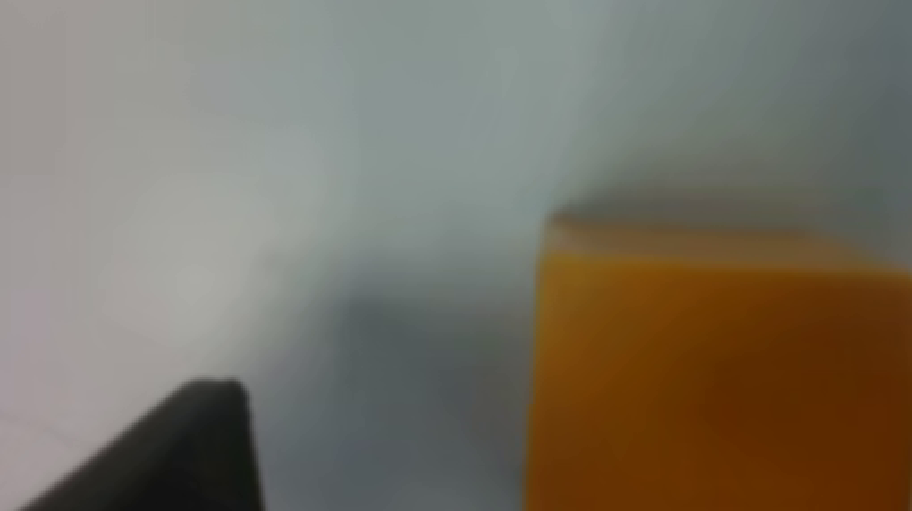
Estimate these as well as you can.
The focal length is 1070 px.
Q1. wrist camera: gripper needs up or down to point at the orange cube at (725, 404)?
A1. Up, in the camera frame.

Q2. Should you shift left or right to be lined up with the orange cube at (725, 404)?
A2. It's right for the orange cube at (725, 404).

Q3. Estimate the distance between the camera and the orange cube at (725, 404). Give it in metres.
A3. 0.106 metres or so.

